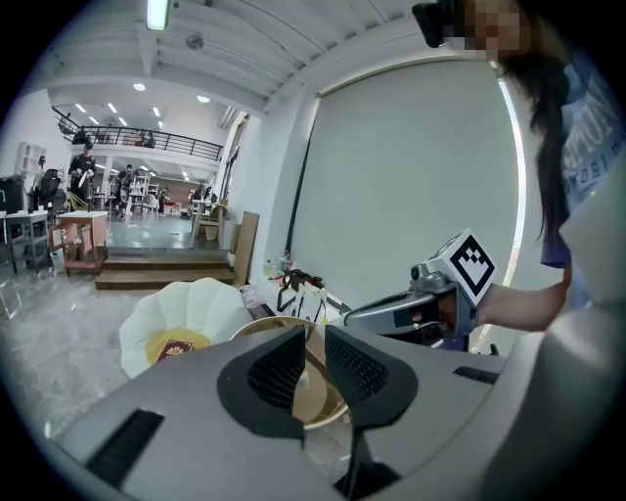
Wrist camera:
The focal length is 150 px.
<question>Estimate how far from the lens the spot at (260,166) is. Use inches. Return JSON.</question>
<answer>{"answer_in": 67.9}</answer>
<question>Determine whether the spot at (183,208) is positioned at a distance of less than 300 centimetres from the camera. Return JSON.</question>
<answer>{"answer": false}</answer>
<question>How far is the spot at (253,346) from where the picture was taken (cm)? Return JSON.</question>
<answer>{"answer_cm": 7.0}</answer>
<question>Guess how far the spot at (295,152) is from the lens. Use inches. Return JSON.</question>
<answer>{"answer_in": 53.7}</answer>
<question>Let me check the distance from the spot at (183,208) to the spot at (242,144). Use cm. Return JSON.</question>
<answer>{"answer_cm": 415.0}</answer>
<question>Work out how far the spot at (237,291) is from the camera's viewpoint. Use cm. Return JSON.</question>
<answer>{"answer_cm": 93.1}</answer>
